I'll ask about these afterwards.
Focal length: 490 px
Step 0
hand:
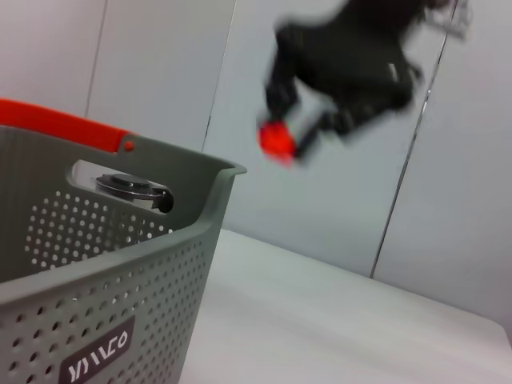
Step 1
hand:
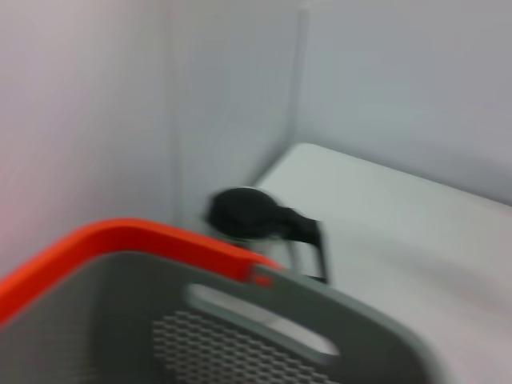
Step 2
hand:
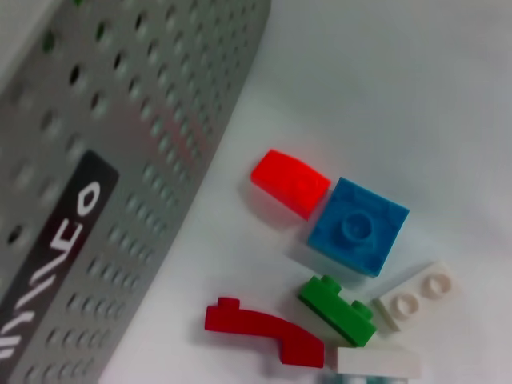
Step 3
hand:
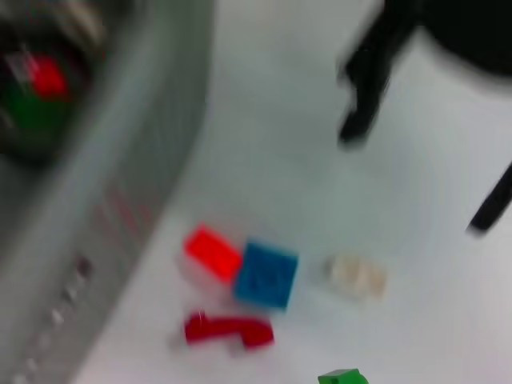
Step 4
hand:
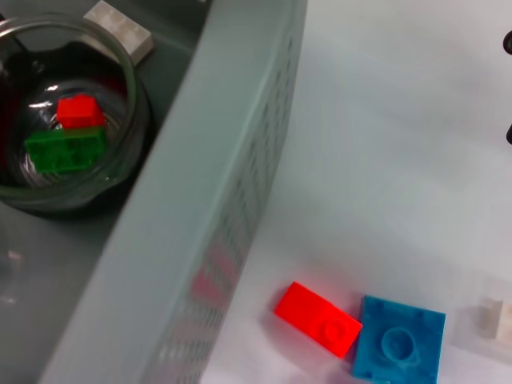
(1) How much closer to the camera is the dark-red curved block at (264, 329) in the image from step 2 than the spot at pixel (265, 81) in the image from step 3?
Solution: 12.0 cm
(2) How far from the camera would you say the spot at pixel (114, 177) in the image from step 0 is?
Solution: 59.5 cm
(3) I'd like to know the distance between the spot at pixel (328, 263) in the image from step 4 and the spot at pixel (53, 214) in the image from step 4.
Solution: 11.5 cm
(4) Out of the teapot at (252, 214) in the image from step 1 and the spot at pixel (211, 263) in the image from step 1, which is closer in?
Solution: the spot at pixel (211, 263) in the image from step 1
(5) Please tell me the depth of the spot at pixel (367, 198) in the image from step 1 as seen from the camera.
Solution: 72.5 cm
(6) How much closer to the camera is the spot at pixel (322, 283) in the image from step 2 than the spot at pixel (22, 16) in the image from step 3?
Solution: 7.3 cm
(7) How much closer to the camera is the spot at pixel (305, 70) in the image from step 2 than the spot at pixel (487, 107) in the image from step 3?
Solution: 9.0 cm
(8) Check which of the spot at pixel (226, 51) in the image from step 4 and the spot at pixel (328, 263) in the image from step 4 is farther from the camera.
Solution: the spot at pixel (328, 263) in the image from step 4
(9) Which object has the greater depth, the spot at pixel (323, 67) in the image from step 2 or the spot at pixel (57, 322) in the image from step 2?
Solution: the spot at pixel (323, 67) in the image from step 2
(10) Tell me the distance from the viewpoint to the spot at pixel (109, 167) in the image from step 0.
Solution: 44.7 cm
